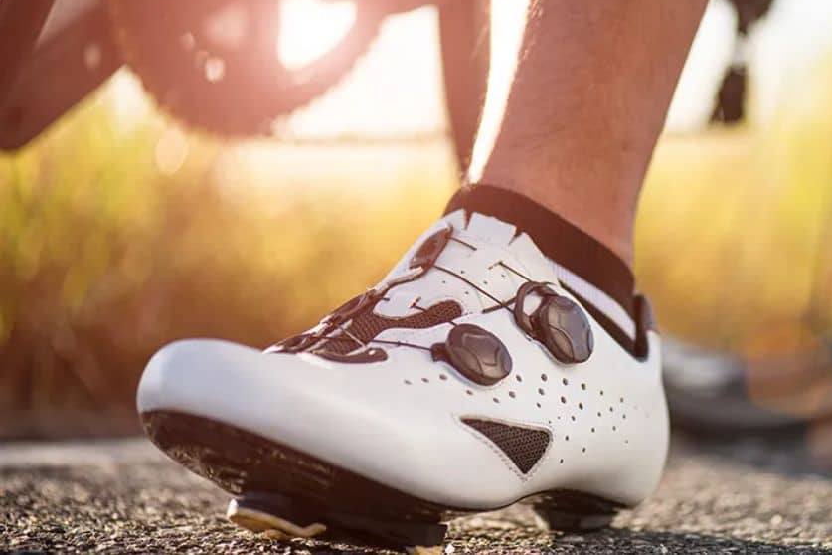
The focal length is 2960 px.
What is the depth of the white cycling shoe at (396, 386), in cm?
130.6
